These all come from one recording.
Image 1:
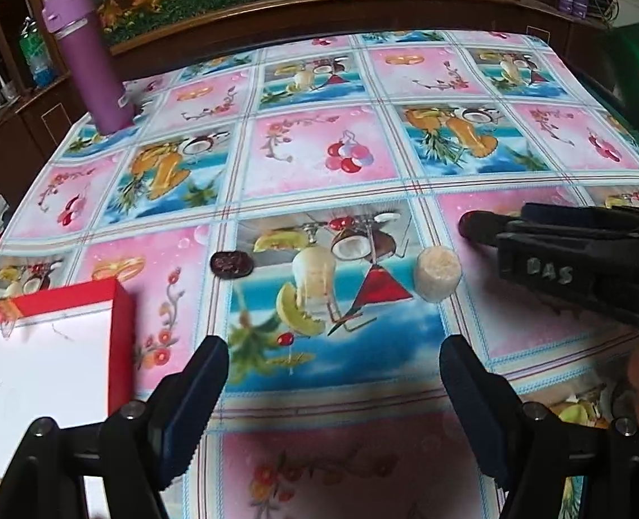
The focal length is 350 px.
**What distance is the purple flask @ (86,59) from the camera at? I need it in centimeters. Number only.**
30.7

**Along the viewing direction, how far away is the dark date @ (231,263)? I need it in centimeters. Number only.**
20.9

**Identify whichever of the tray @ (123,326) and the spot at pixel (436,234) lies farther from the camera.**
spot at pixel (436,234)

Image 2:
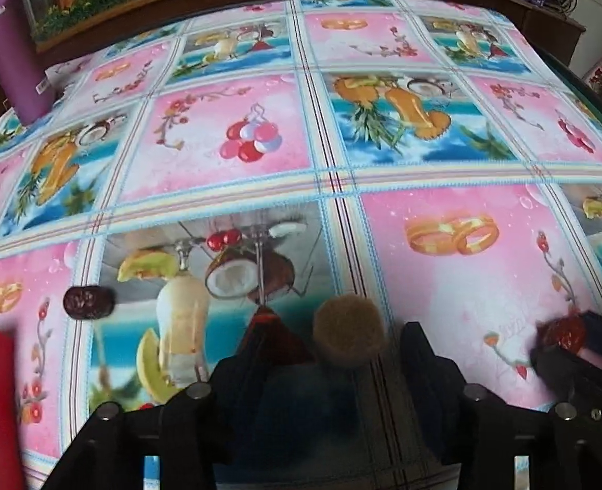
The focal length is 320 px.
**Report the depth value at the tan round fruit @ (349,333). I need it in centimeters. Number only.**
10.0

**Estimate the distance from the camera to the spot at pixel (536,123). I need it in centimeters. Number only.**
20.7

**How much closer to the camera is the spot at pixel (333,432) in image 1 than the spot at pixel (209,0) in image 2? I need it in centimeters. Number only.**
64.1

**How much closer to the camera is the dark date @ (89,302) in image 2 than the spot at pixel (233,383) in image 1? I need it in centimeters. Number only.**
5.0

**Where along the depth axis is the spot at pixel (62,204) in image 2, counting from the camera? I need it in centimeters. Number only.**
18.2

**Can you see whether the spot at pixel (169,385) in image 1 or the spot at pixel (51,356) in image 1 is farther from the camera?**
spot at pixel (51,356) in image 1

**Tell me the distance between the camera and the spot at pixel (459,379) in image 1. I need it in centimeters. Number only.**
9.6

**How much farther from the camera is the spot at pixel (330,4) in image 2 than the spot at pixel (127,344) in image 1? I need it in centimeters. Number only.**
14.5

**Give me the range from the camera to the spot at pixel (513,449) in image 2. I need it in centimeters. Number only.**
4.7

